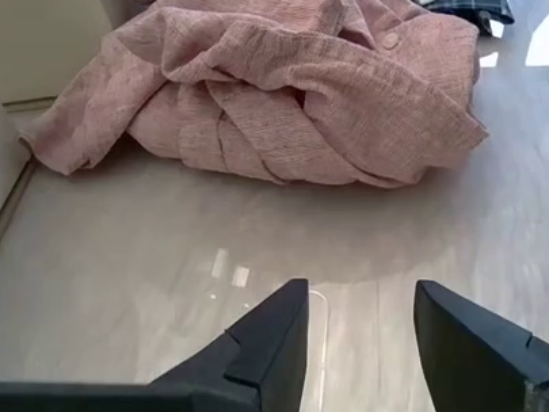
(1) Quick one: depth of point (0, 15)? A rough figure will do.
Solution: Approx. 345 mm
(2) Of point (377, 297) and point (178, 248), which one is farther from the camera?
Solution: Point (178, 248)
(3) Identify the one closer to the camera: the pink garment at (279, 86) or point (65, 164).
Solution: The pink garment at (279, 86)
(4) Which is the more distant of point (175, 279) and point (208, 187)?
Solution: Point (208, 187)
